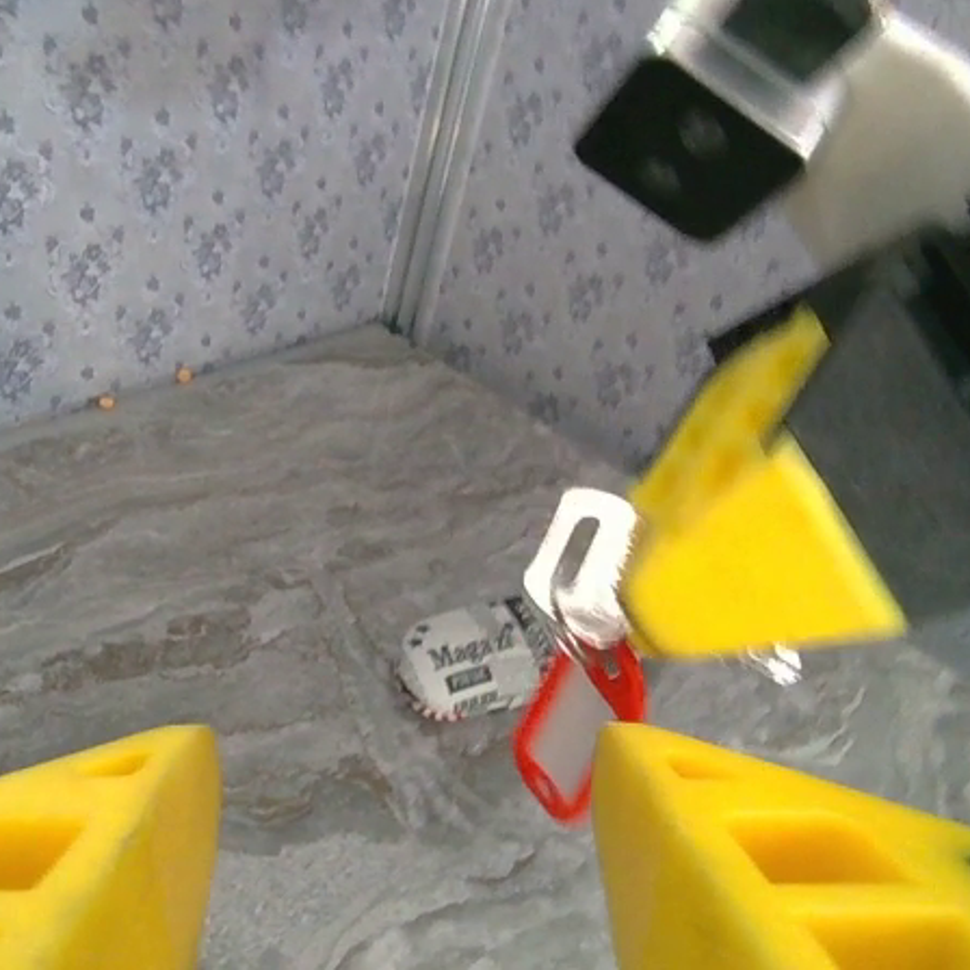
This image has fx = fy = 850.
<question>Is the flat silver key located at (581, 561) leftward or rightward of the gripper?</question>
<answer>Right.</answer>
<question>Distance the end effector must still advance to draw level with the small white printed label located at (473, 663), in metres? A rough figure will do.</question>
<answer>0.30 m.</answer>
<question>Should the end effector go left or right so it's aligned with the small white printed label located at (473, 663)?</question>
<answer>Right.</answer>
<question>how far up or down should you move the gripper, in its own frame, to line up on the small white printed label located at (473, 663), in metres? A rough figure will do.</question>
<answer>Down by 0.24 m.</answer>
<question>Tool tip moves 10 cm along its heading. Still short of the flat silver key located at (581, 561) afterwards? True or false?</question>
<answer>False.</answer>
